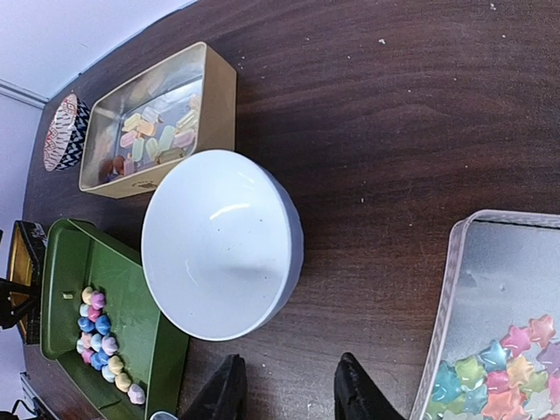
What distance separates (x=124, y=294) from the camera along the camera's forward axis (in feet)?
0.95

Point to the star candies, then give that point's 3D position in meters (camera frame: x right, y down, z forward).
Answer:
(512, 367), at (0.149, 0.104, 0.134)

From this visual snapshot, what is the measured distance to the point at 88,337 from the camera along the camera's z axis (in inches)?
11.74

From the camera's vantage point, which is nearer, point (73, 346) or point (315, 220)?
point (315, 220)

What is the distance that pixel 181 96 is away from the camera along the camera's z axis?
0.958 feet

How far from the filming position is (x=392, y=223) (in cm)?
19.1

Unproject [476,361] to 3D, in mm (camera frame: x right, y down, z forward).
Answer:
(125, 100, 147)

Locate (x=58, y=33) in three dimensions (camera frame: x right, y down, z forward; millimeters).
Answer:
(-422, -325, 373)

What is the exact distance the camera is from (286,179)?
22.9 centimetres

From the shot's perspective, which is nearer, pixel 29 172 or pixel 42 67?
pixel 42 67

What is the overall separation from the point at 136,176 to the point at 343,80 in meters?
0.19

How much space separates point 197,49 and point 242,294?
21.4 centimetres

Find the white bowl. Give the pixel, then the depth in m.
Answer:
(219, 245), 0.209 m

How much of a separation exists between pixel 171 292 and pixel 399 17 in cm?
28.6

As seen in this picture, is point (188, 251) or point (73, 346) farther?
point (73, 346)

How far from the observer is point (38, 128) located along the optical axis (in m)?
0.55

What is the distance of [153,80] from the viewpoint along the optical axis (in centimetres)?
28.0

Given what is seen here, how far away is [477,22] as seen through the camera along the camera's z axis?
0.580 ft

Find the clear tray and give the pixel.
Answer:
[490,289]

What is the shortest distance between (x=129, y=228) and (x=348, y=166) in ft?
0.81
